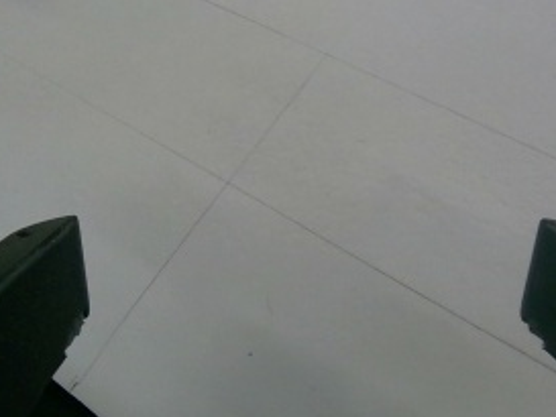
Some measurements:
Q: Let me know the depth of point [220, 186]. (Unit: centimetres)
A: 20.8 cm.
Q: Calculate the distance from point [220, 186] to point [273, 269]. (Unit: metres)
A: 0.048 m.
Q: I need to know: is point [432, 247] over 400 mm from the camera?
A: No.
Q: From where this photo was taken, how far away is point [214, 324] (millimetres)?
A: 183 mm.
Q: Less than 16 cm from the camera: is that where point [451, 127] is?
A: No.
